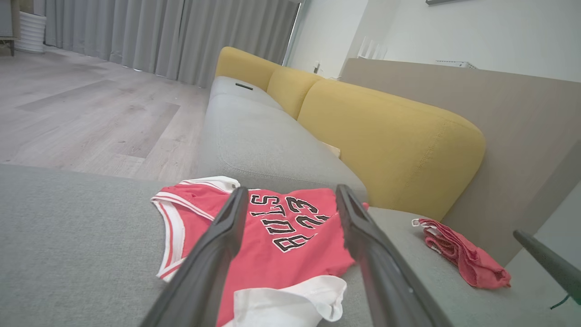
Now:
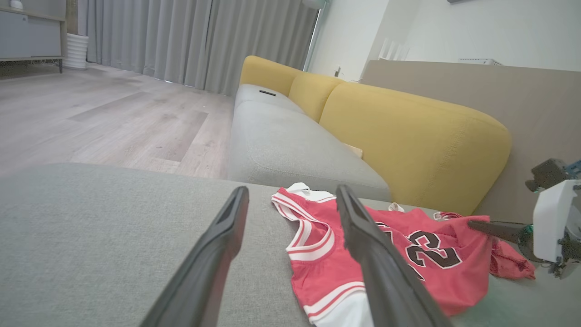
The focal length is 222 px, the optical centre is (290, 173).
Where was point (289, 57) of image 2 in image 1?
[268, 50]
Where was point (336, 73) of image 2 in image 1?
[315, 70]
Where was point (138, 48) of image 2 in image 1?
[104, 32]
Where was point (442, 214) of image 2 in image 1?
[420, 221]
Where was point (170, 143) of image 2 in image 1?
[135, 137]
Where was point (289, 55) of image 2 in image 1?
[268, 47]
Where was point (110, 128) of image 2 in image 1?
[65, 119]
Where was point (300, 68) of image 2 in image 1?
[279, 62]
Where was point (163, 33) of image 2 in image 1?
[132, 17]
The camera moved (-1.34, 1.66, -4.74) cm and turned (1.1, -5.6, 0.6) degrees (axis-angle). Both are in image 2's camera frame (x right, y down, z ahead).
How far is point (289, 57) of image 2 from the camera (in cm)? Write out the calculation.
Match in image 1: (268, 50)
Lens distortion: small
Without the rotation = (268, 50) rotated by (-1.1, 5.6, -0.6) degrees = (289, 56)
Shift in y = 56 - 57 = -1 px, too small to triangulate
Estimated depth ≈ 345.8 cm
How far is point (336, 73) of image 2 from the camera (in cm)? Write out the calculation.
Match in image 1: (315, 70)
Lens distortion: small
Without the rotation = (315, 70) rotated by (-1.1, 5.6, -0.6) degrees = (336, 73)
Shift in x = 336 - 336 = 0 px, too small to triangulate
Estimated depth ≈ 234.6 cm
